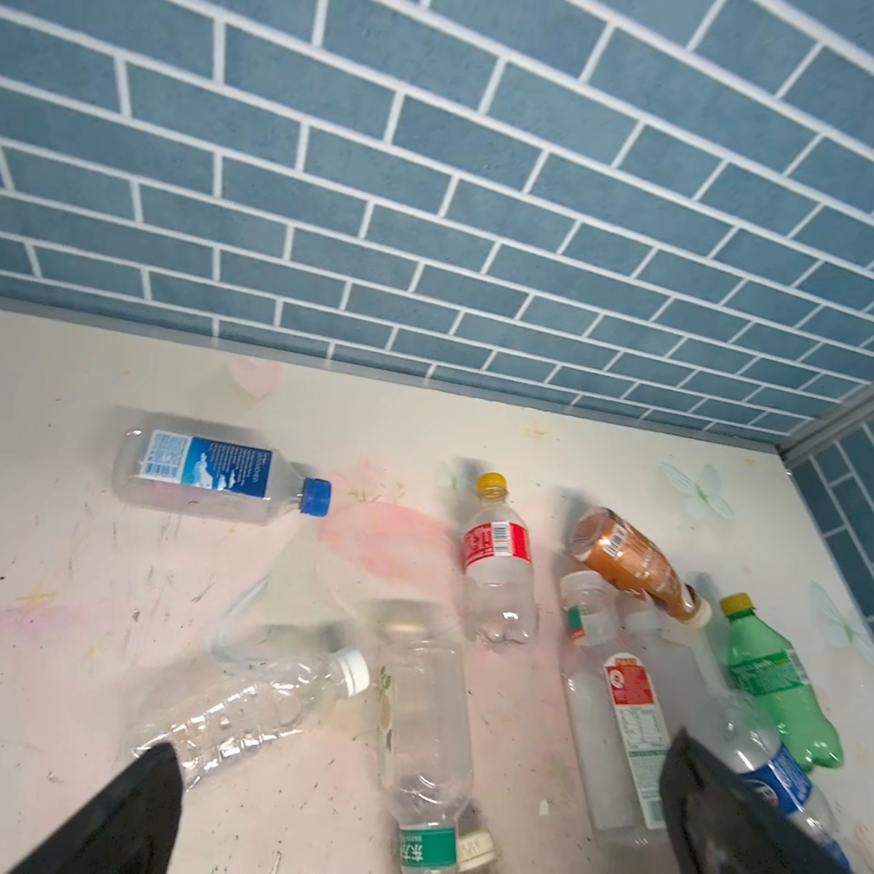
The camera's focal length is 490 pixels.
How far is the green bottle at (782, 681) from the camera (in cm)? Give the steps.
Actual span: about 5.6 cm
Edge pixels: (755, 697), (804, 670)
Span in pixels = sqrt((804 - 755)^2 + (697 - 670)^2) = 56 px
Distance = focal length * actual span / span in pixels = 490 * 5.6 / 56 = 49.0 cm
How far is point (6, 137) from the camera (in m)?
0.36
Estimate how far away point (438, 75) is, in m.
0.35
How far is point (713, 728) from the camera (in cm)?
44.5
